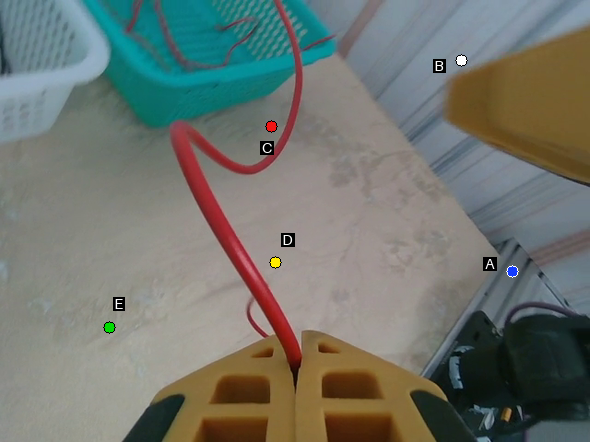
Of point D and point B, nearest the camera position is point D.
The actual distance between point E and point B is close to 61.5 centimeters.
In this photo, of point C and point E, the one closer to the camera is point E.
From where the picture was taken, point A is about 57.5 centimeters away.
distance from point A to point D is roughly 42.4 centimeters
